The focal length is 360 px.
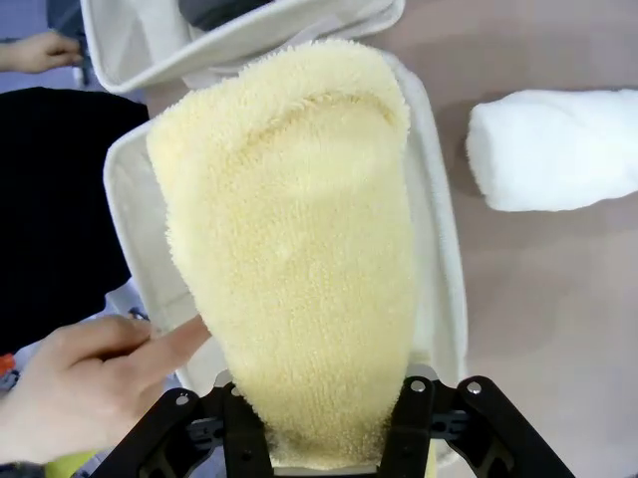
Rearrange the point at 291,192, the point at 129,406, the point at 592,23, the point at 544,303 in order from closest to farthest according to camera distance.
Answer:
the point at 291,192 → the point at 129,406 → the point at 592,23 → the point at 544,303

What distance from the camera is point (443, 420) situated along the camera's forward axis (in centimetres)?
9.7

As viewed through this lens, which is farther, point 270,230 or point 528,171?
point 528,171

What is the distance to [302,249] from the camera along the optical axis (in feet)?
0.27

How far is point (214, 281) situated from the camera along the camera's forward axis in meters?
0.09

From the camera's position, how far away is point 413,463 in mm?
72

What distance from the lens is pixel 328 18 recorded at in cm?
20.9

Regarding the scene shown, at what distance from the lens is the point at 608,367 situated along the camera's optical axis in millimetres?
283

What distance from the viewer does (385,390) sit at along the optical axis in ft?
0.31

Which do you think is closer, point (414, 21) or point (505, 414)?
point (505, 414)

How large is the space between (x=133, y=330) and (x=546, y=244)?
0.32 meters

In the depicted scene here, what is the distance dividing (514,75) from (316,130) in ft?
0.81

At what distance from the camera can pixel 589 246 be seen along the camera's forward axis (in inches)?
10.13

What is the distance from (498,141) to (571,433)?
37.3 cm

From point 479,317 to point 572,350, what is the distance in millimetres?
114

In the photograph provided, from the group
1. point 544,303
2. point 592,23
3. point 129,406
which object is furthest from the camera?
point 544,303

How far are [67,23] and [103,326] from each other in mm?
1420

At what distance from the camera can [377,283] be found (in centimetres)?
8.7

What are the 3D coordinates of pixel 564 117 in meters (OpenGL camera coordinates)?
(0.156, 0.081, -0.181)

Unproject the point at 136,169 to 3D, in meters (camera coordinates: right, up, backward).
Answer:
(-0.137, 0.057, -0.245)

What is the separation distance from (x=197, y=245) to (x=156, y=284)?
20.5cm

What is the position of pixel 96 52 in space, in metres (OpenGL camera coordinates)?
(-0.168, 0.146, -0.209)
